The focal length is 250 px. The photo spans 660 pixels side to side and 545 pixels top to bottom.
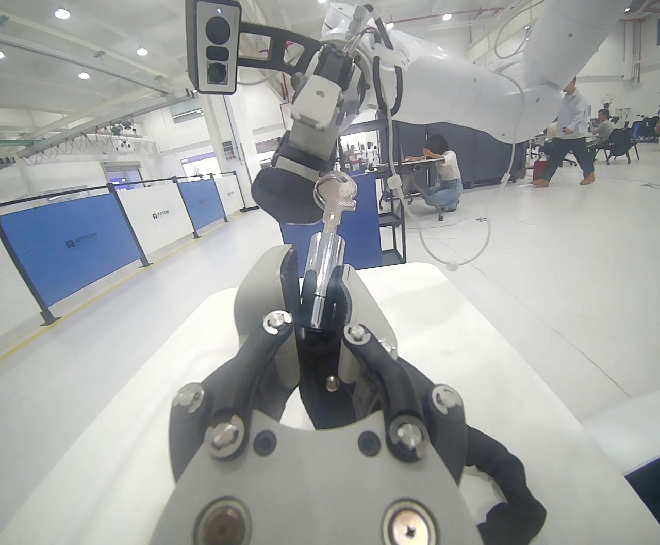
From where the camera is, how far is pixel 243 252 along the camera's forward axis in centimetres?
305.3

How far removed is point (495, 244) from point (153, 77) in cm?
634.6

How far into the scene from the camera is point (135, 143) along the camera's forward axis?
541.9cm

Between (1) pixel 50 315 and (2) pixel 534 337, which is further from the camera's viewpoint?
(1) pixel 50 315

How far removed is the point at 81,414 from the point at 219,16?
172.0cm

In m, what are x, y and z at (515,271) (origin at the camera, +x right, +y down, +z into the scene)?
(1.347, -0.016, 1.639)

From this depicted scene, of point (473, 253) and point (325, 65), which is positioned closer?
point (325, 65)

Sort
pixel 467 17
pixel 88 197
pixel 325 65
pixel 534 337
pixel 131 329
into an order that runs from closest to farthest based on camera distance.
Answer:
pixel 325 65 → pixel 534 337 → pixel 131 329 → pixel 88 197 → pixel 467 17

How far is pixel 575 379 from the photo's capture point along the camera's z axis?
2.836 feet

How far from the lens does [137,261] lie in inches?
125.03

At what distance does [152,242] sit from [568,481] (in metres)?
4.01

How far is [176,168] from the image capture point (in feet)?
18.91

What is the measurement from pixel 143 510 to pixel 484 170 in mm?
5383

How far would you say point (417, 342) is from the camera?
14.50 inches

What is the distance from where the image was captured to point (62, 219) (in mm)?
2213

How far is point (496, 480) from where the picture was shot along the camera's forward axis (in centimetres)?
19.2

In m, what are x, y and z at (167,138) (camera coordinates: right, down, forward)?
(-3.563, -3.159, 5.588)
